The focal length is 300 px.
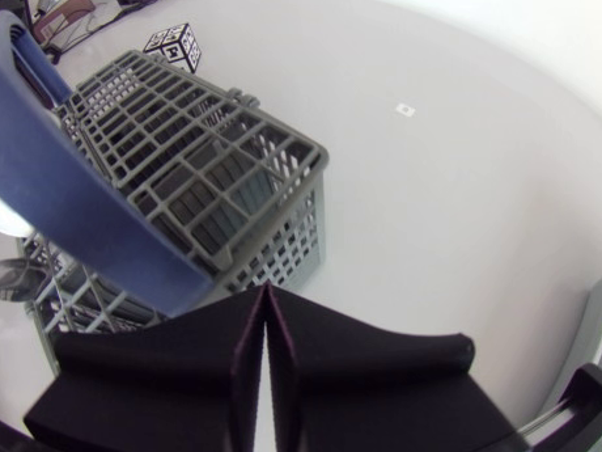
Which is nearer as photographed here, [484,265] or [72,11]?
[484,265]

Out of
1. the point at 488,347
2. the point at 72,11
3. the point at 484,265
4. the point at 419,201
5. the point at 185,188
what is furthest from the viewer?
the point at 72,11

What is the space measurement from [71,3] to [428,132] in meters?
2.287

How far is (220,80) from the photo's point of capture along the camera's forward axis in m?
0.341

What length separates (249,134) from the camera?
0.422 ft

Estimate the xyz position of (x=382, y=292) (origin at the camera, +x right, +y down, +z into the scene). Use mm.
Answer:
(59, 48, 204)

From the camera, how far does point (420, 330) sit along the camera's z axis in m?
0.188

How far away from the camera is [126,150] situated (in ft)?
0.431

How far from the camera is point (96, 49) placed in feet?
1.693

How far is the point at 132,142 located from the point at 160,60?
0.265 ft

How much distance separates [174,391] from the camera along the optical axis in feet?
0.140

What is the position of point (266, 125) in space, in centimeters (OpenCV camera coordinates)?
(-1.5, -4.6, 12.9)

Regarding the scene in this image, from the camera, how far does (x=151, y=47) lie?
0.309 m

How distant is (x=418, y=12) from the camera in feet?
1.302

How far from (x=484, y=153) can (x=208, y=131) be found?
25.7 cm

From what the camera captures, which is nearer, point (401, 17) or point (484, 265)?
point (484, 265)

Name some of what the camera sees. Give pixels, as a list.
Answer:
- basket (216, 176)

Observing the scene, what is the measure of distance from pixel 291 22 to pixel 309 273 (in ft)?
1.340
